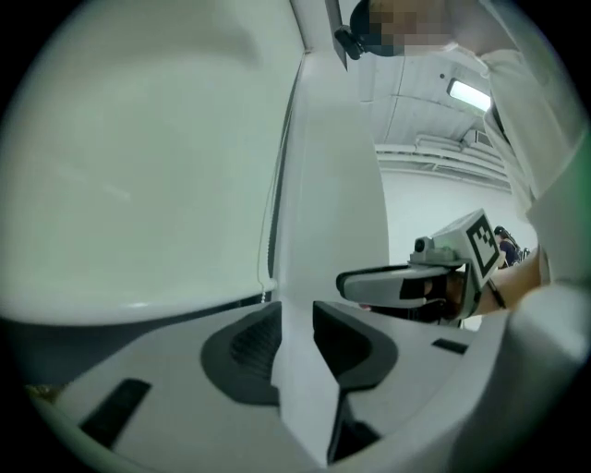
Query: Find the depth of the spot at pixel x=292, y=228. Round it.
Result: The camera's distance to the spot at pixel x=292, y=228 comes out to 12 inches.
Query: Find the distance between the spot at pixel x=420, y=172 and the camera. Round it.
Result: The camera is separated from the spot at pixel x=420, y=172 by 64 inches.
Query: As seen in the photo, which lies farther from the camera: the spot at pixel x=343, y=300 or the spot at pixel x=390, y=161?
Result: Of the spot at pixel x=343, y=300 and the spot at pixel x=390, y=161, the one with the larger depth is the spot at pixel x=390, y=161.
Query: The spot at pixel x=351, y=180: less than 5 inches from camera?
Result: No.
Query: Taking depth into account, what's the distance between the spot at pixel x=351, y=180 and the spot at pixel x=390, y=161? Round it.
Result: The real-world distance between the spot at pixel x=351, y=180 and the spot at pixel x=390, y=161 is approximately 80 inches.
